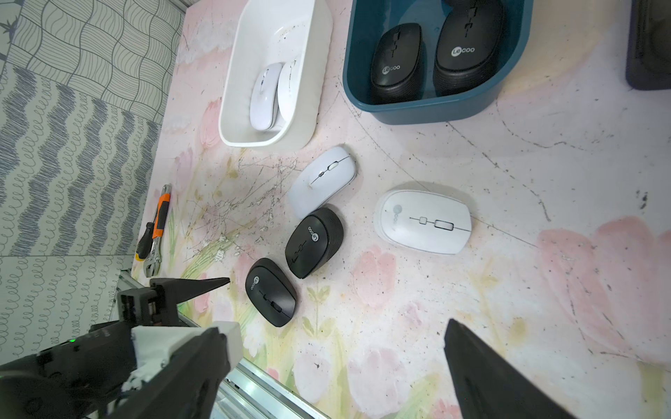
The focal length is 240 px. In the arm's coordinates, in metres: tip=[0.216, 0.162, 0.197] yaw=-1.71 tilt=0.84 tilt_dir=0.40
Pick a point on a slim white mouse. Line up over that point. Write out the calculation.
Slim white mouse: pixel (420, 220)
Where the gripper would land: (419, 293)
Error right in the picture ~ 0.012 m
Error up in the picture ~ 0.068 m
Picture right, in the arm's axes = (cos(yaw), sin(yaw)) = (cos(-1.71), sin(-1.71)) = (-0.139, -0.990)
Picture up, in the arm's axes = (-sin(yaw), cos(yaw)) = (0.990, -0.139)
Move = error right * picture right + error up * picture up = 0.012 * (-0.139, -0.990) + 0.068 * (0.990, -0.139) = (0.066, -0.021) m
Goal = tip + move = (0.216, 0.162) + (0.066, -0.021) = (0.282, 0.141) m
Length of the move = sqrt(0.066**2 + (-0.021)**2) = 0.069 m
Lined up before the move (within 0.02 m)? 0.069 >= 0.02, so no
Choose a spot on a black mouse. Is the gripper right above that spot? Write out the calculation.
Black mouse: pixel (271, 293)
Where the gripper would land: (419, 293)
Error right in the picture ~ -0.193 m
Error up in the picture ~ -0.008 m
Picture right, in the arm's axes = (cos(yaw), sin(yaw)) = (cos(-1.71), sin(-1.71)) = (-0.139, -0.990)
Picture up, in the arm's axes = (-sin(yaw), cos(yaw)) = (0.990, -0.139)
Move = error right * picture right + error up * picture up = -0.193 * (-0.139, -0.990) + (-0.008) * (0.990, -0.139) = (0.019, 0.192) m
Goal = tip + move = (0.216, 0.162) + (0.019, 0.192) = (0.235, 0.354) m
Length of the move = sqrt(0.019**2 + 0.192**2) = 0.193 m
Lined up (within 0.02 m)? 0.193 >= 0.02, so no
